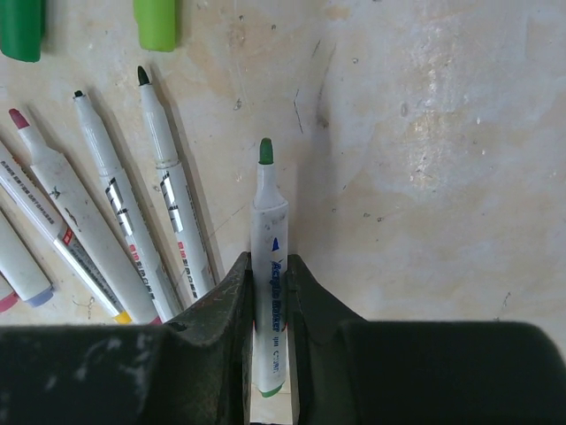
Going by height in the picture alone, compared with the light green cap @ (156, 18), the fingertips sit lower.
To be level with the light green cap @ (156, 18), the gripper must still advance 3.4 centimetres.
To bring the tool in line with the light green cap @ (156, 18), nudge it left.
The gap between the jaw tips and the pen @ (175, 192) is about 5.0 centimetres.
